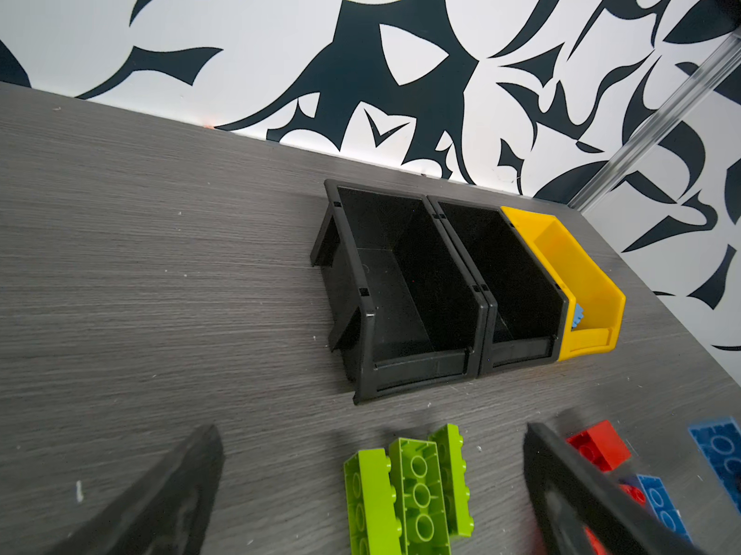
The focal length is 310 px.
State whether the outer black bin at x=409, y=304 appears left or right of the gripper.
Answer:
right
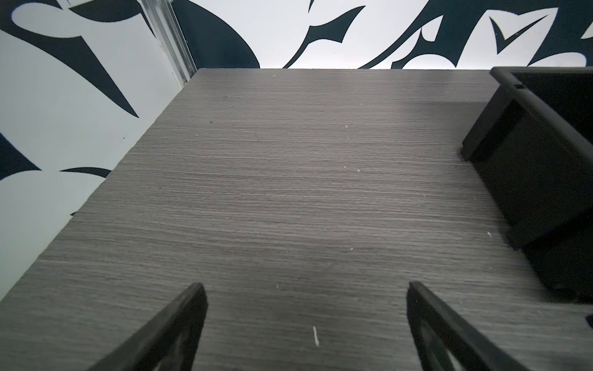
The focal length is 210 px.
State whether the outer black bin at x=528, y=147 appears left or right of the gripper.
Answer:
right
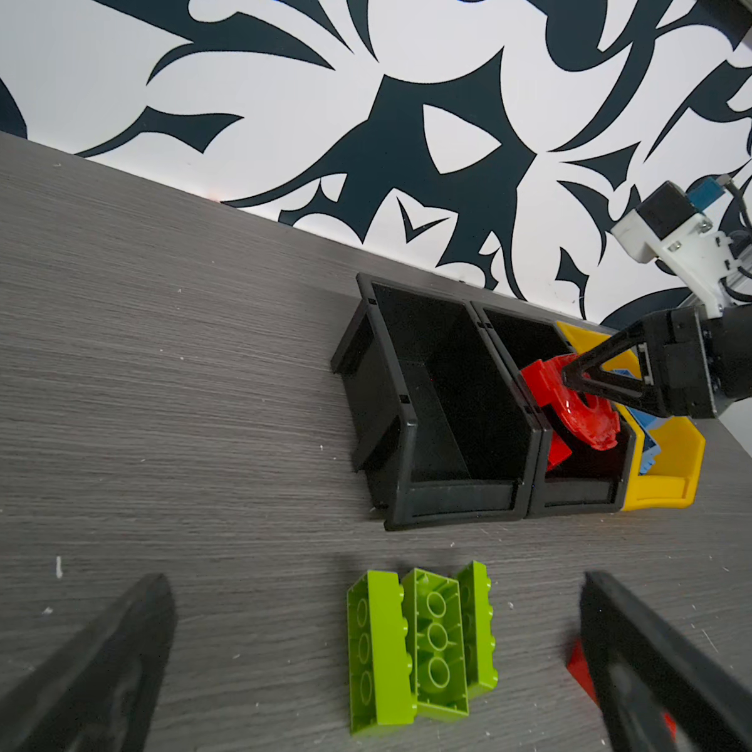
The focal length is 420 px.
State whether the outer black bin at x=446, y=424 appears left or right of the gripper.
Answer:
right
